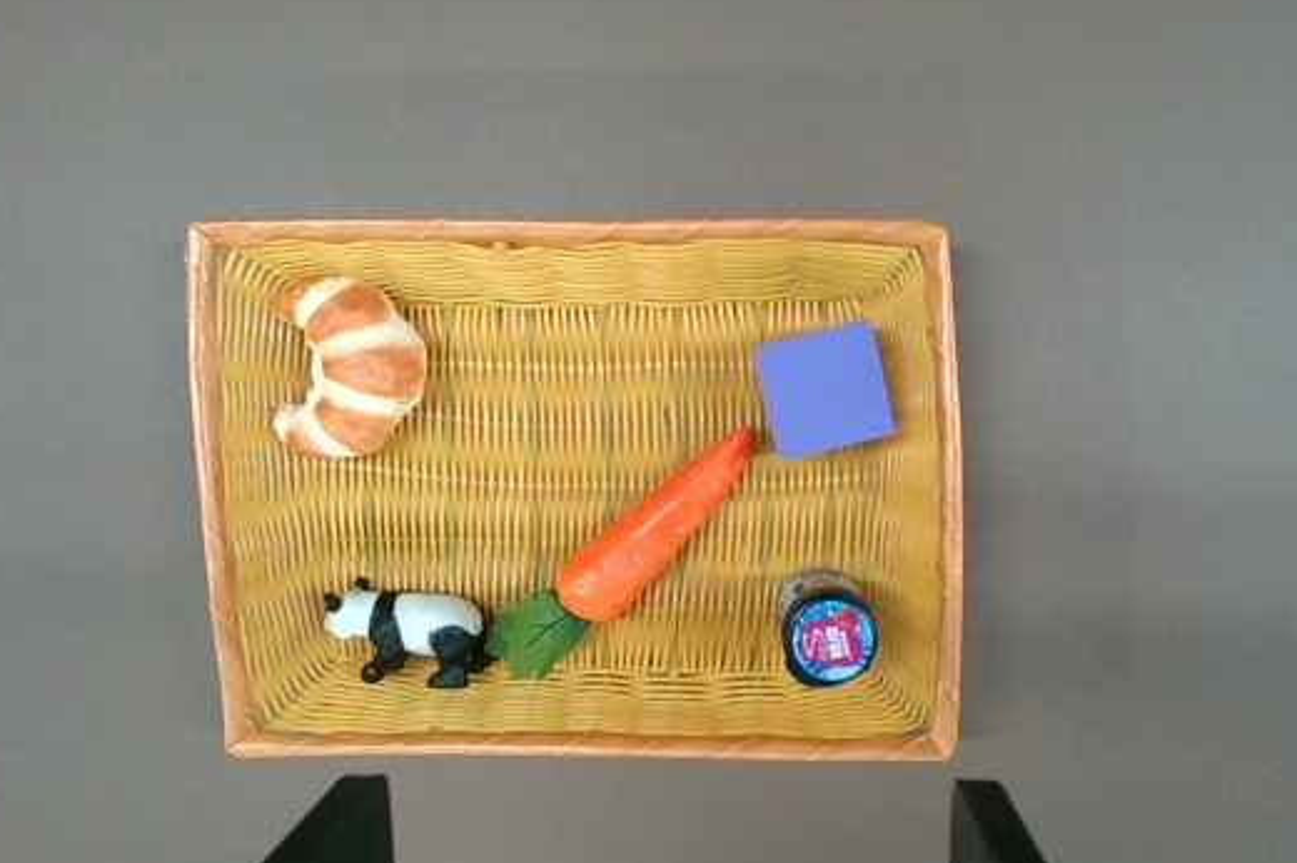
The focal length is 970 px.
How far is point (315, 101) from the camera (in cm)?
55.2
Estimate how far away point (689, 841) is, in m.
0.584
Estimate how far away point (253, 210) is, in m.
0.557
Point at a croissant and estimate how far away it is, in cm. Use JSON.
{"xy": [370, 362], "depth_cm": 51.1}
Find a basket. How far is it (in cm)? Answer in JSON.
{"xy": [587, 342], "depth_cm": 56.0}
